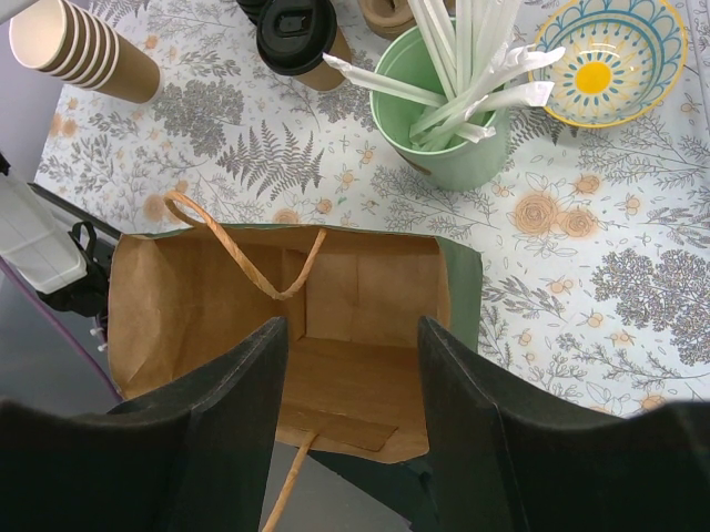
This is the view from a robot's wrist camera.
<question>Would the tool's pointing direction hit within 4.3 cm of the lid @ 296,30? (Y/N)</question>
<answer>N.</answer>
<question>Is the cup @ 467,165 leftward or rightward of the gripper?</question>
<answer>Right.</answer>
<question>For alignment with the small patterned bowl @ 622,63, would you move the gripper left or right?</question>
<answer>Right.</answer>
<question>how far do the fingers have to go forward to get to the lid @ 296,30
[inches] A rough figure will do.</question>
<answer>15 in.</answer>
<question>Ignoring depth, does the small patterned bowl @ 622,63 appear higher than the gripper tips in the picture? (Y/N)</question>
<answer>Y.</answer>
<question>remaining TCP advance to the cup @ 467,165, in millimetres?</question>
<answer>227 mm.</answer>
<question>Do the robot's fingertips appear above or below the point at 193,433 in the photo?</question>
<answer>Above.</answer>
